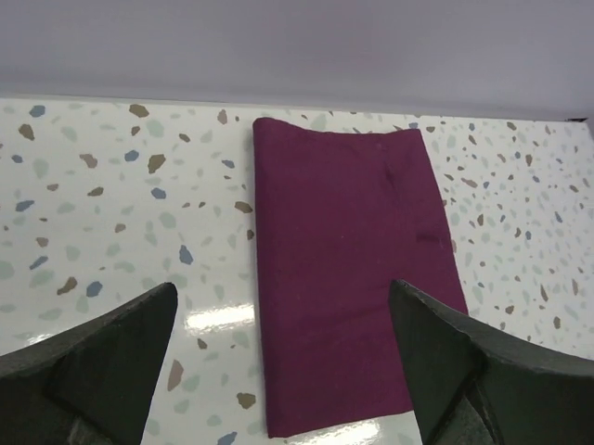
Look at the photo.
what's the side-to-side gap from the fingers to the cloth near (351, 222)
6.9 centimeters right, approximately.
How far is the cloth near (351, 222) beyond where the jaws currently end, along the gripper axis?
22.2 centimeters more.
